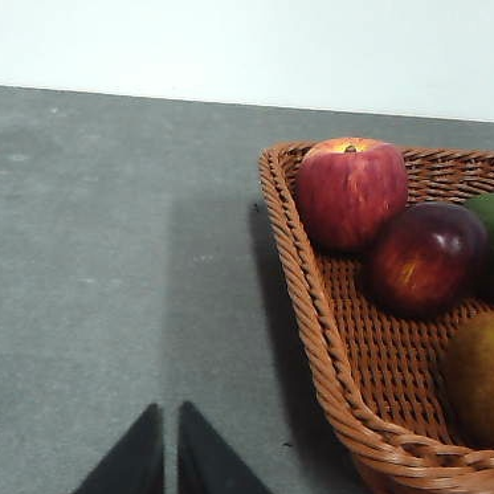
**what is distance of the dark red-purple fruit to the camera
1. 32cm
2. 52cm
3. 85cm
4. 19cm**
1

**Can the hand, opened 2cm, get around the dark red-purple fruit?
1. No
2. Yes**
1

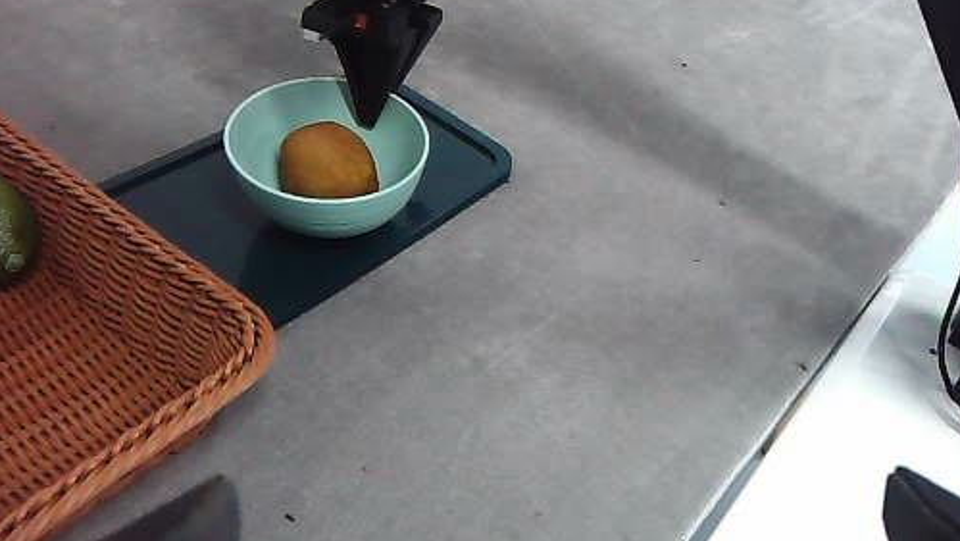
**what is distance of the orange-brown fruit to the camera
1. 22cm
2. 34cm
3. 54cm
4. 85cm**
3

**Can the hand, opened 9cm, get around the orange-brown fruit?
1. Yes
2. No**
1

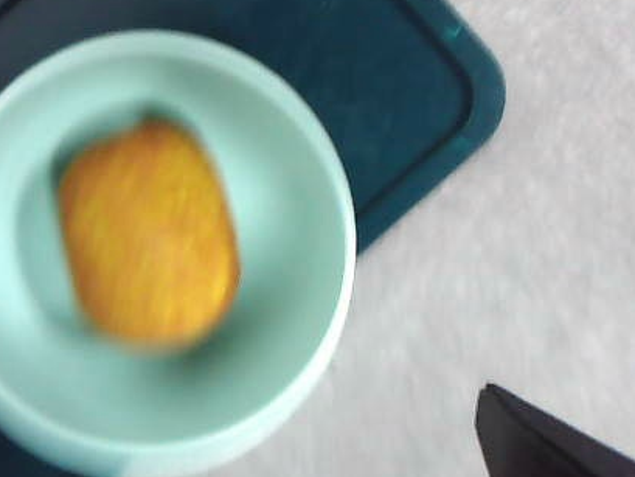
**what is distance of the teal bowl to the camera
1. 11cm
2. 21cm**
2

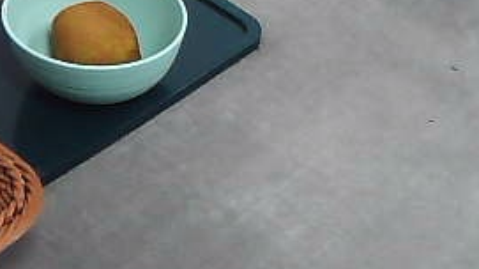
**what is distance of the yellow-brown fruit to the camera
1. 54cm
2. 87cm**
1

